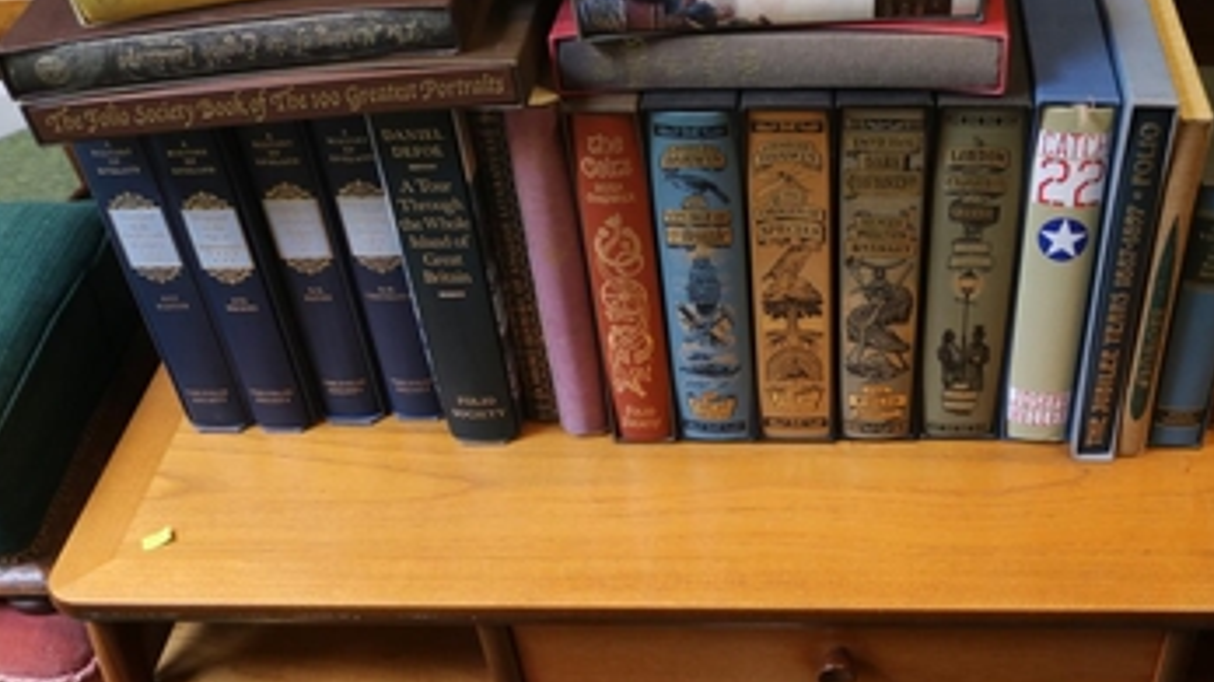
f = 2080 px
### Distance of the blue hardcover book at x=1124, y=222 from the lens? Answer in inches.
47.1 in

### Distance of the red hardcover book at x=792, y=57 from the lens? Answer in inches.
44.9 in

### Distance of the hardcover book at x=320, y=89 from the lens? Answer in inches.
44.9 in

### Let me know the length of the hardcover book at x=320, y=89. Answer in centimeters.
28.5 cm

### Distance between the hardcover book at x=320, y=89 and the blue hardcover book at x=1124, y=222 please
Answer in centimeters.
45.8 cm

